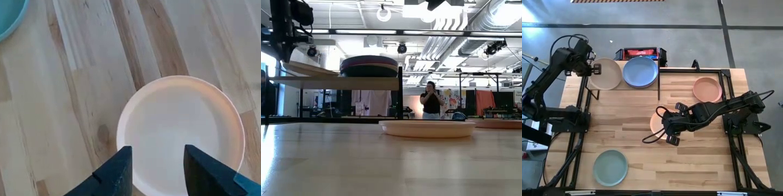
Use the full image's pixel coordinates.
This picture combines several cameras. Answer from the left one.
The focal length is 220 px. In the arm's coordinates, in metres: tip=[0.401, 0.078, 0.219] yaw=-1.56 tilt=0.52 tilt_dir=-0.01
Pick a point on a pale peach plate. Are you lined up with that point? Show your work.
Pale peach plate: at (179, 133)
Going straight down, the gripper lands at: (143, 155)
Offset right in the picture ≈ 0.054 m
Offset up in the picture ≈ 0.032 m
Picture right, in the arm's axes = (cos(yaw), sin(yaw)) = (cos(-1.56), sin(-1.56)) = (0.011, -1.000)
Picture up, in the arm's axes = (-sin(yaw), cos(yaw)) = (1.000, 0.011)
Move = offset right * picture right + offset up * picture up = 0.054 * (0.011, -1.000) + 0.032 * (1.000, 0.011) = (0.033, -0.054) m
Target = tip + move = (0.401, 0.078) + (0.033, -0.054) = (0.434, 0.024) m
Length of the move = sqrt(0.033^2 + (-0.054)^2) = 0.063 m
Lined up (within 0.02 m)? 0.063 >= 0.02, so no
